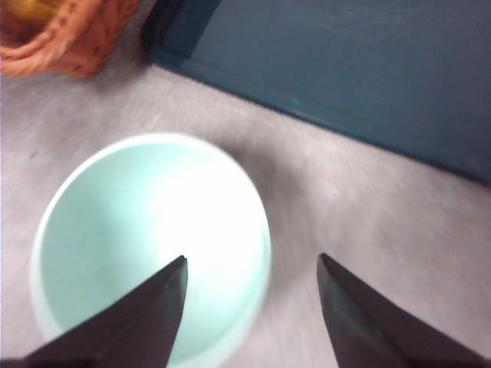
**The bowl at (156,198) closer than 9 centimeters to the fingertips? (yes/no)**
no

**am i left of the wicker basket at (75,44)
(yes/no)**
no

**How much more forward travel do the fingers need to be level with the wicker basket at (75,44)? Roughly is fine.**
Looks like 13 centimeters.

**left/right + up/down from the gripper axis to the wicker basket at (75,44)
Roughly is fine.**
Move the gripper 11 centimeters left and 7 centimeters up.

